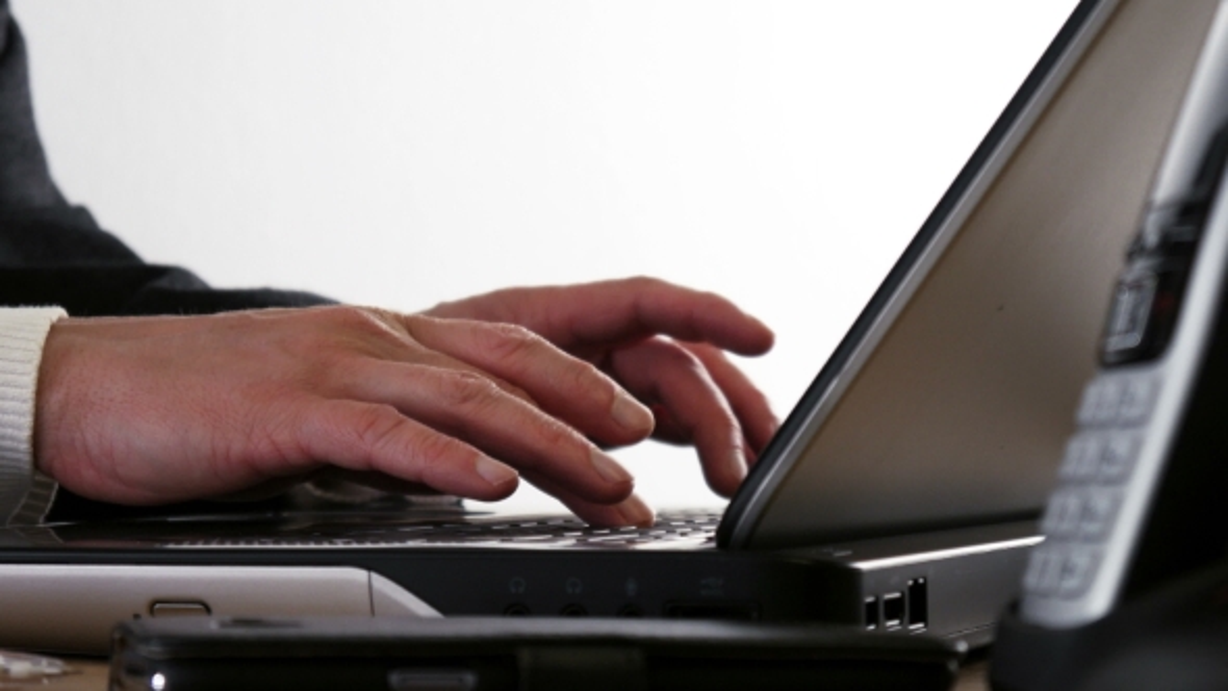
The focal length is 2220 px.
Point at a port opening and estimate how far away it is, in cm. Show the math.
Position in the image: (714, 610)
Edges: (667, 608), (758, 610)
Size in pixels = sqrt((758 - 667)^2 + (610 - 608)^2) = 91 px
Physical size: about 2.4 cm
Depth = focal length * physical size / size in pixels = 2220 * 2.4 / 91 = 58.5 cm
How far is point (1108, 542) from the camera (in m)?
0.48
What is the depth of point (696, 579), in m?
0.58
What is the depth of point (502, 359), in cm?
82.8
